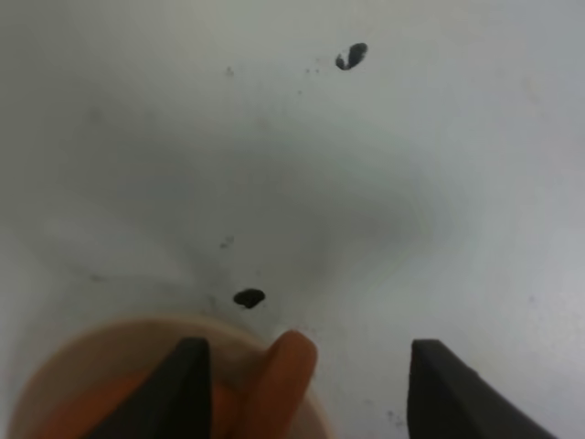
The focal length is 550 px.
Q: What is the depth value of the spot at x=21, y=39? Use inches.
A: 6.3 in
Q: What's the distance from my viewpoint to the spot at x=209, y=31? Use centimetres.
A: 15.2 cm
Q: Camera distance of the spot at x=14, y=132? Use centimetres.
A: 16.3 cm
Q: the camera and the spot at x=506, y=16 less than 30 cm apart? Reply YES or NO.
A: YES
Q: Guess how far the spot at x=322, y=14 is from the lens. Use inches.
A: 5.8 in
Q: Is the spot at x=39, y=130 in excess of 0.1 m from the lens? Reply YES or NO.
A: YES
